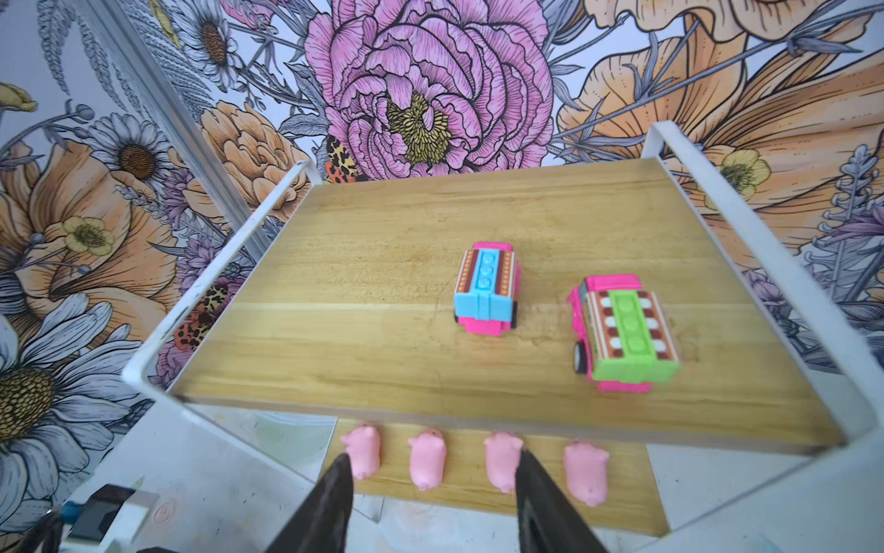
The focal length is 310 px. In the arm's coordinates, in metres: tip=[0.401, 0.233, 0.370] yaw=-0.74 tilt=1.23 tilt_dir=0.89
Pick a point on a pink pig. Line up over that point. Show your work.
Pink pig: at (428, 444)
Where the gripper would land: (442, 493)
Gap right in the image ≈ -0.030 m
Gap up in the image ≈ 0.067 m
Image right, in the arm's axes = (cos(yaw), sin(yaw)) = (cos(-0.74), sin(-0.74)) = (0.738, -0.674)
Image up, in the arm's axes = (-sin(yaw), cos(yaw)) = (0.674, 0.738)
Move = gap right × image right + gap up × image up = -0.030 × (0.738, -0.674) + 0.067 × (0.674, 0.738) = (0.023, 0.070) m
Goal = tip + move = (0.401, 0.233) + (0.023, 0.070) = (0.424, 0.303) m
Length of the move = √(0.023² + 0.070²) = 0.074 m
Lined up before the move (within 0.02 m)? 0.074 ≥ 0.02, so no
